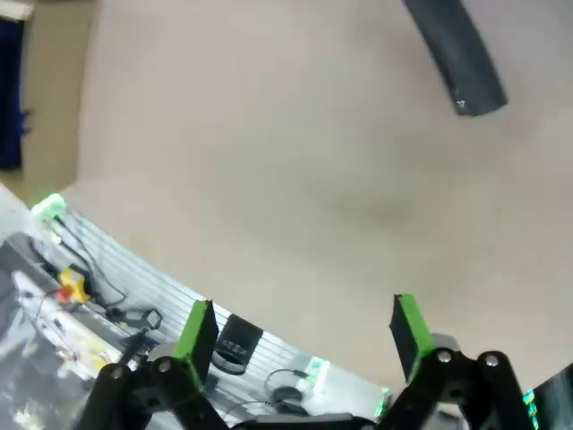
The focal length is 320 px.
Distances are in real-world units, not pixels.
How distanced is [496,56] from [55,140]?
0.44 meters

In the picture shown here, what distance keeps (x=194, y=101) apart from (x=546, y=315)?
0.43 m

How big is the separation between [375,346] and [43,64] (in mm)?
483

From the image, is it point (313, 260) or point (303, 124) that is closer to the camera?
point (303, 124)

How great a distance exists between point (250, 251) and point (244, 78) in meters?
0.17

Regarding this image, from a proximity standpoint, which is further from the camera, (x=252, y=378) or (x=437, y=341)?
(x=252, y=378)

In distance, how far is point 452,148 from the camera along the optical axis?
0.23 metres

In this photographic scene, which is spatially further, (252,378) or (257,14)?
(252,378)

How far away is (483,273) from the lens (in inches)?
10.66

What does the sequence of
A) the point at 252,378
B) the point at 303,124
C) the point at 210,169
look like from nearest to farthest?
1. the point at 303,124
2. the point at 210,169
3. the point at 252,378

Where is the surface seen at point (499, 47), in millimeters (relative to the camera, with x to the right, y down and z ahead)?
(156, -129, 177)

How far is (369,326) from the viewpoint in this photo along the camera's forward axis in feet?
1.14

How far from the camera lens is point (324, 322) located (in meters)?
0.36

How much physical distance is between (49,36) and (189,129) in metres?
0.18

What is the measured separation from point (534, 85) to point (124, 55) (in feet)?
1.21

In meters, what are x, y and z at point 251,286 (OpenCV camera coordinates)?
(-0.042, 0.075, 0.366)

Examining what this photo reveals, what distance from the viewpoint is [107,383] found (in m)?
0.08

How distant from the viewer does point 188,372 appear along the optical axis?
99 millimetres

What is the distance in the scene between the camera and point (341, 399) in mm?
520

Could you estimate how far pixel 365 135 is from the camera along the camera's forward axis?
0.24 metres

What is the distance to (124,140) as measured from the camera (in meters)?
0.32

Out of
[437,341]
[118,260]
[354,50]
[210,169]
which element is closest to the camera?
[437,341]

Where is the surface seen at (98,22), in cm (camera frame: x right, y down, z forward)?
(-19.9, -21.0, 25.3)
